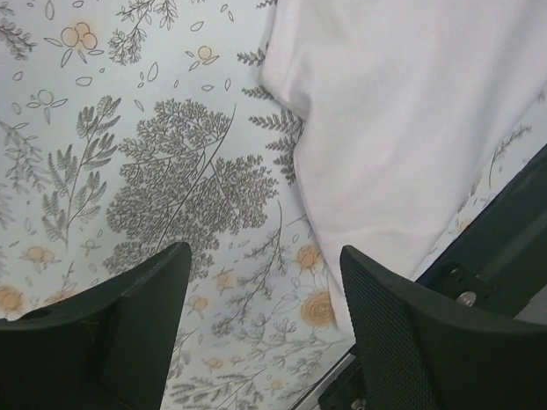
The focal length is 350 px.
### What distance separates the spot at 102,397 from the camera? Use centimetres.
approximately 7.2 centimetres

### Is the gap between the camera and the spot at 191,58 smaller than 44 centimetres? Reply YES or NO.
YES

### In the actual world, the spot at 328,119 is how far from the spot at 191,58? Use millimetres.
approximately 93 millimetres

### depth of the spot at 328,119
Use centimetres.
approximately 22.8 centimetres

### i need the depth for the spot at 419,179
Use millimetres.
approximately 258 millimetres

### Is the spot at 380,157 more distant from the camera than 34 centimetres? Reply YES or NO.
NO

